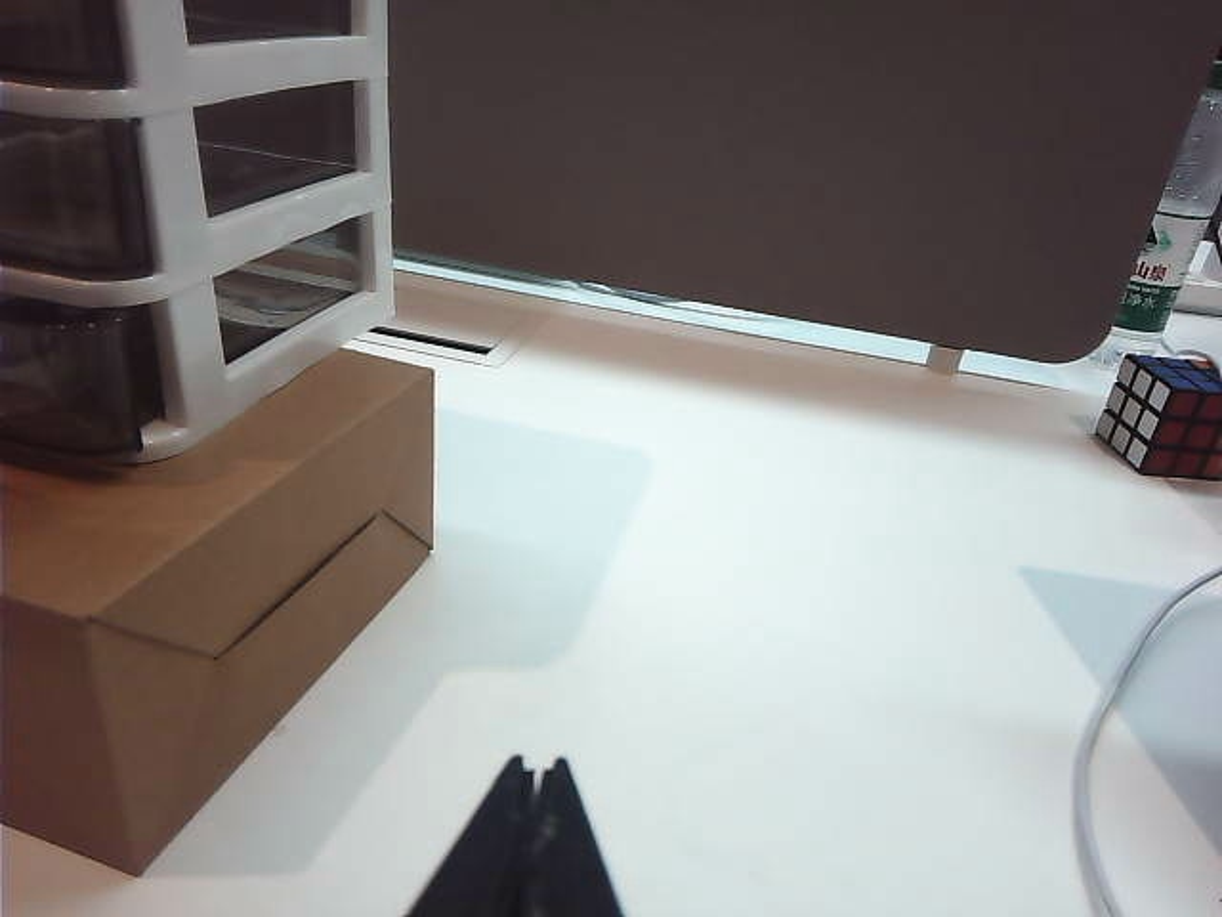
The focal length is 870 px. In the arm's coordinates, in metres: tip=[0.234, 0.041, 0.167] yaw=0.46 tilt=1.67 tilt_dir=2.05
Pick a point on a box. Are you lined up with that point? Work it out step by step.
Box: at (191, 574)
Where the gripper would land if it went straight down: below the image
Error right in the image ≈ -0.101 m
Error up in the image ≈ 0.125 m
Image right, in the arm's axes = (cos(yaw), sin(yaw)) = (cos(0.46), sin(0.46)) = (0.896, 0.444)
Image up, in the arm's axes = (-sin(yaw), cos(yaw)) = (-0.444, 0.896)
Move = error right × image right + error up × image up = -0.101 × (0.896, 0.444) + 0.125 × (-0.444, 0.896) = (-0.146, 0.067) m
Target = tip + move = (0.234, 0.041) + (-0.146, 0.067) = (0.088, 0.108) m
Length of the move = √((-0.146)² + 0.067²) = 0.161 m
Lined up (within 0.02 m)? 0.161 ≥ 0.02, so no
